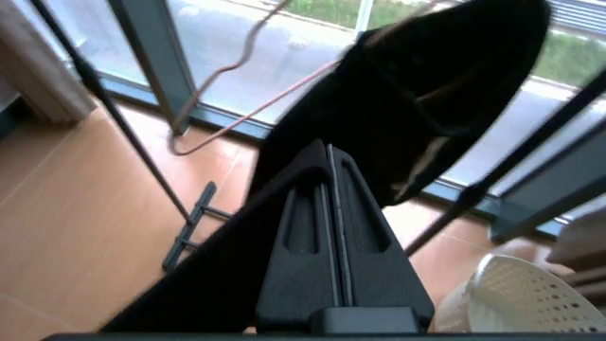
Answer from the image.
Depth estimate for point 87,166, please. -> The depth is 1.270 metres.
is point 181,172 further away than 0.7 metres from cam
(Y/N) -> Y
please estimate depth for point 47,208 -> Point 47,208 sits about 1.184 metres away.
